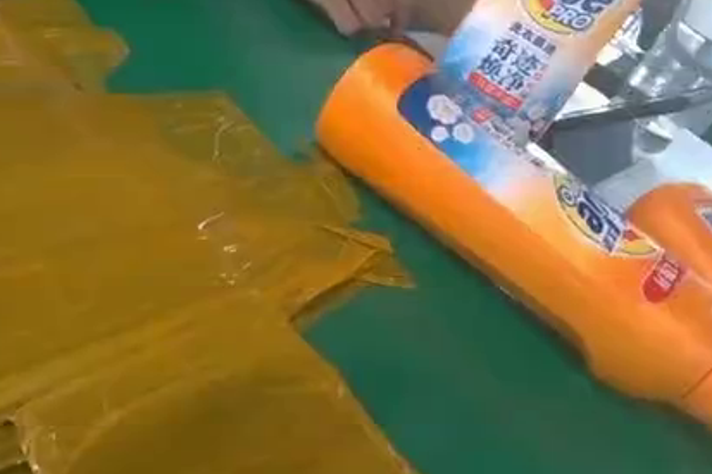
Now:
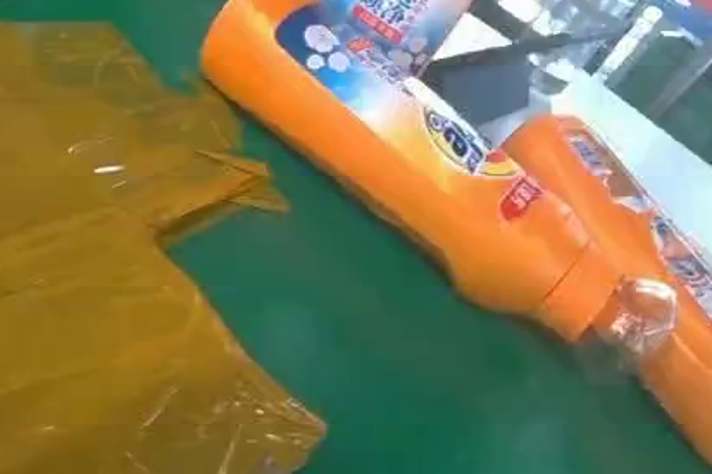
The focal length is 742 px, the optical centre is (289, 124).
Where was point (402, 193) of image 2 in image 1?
[535, 272]
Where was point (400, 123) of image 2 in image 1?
[531, 197]
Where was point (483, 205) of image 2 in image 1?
[624, 287]
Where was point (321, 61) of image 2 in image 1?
[446, 133]
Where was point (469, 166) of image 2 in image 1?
[607, 244]
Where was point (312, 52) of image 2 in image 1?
[437, 124]
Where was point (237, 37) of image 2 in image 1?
[356, 107]
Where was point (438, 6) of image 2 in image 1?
[559, 72]
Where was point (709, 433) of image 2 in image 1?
out of view
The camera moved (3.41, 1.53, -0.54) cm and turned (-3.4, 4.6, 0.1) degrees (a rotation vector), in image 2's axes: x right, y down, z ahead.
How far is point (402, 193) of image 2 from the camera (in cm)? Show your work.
Match in image 1: (535, 272)
Lens distortion: small
With the camera's turn undone = (535, 272) rotated by (3.4, -4.6, -0.1) degrees = (469, 223)
Disparity in x = 469 - 402 = 67 px
Pixels from centre = 469 - 289 = 180 px
Depth = (focal length · move right - pixels from centre · move ahead) / disparity = (742 · 3.41 - 180 · (-0.54)) / 67 = (2530.22 - (-97.2)) / 67 = 2627.42 / 67 = 39.2 cm
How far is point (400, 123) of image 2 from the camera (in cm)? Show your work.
Match in image 1: (531, 197)
Lens distortion: small
With the camera's turn undone = (531, 197) rotated by (3.4, -4.6, -0.1) degrees = (466, 151)
Disparity in x = 466 - 400 = 66 px
Pixels from centre = 466 - 289 = 177 px
Depth = (focal length · move right - pixels from centre · move ahead) / disparity = (742 · 3.41 - 177 · (-0.54)) / 66 = (2530.22 - (-95.58)) / 66 = 2625.8 / 66 = 39.8 cm
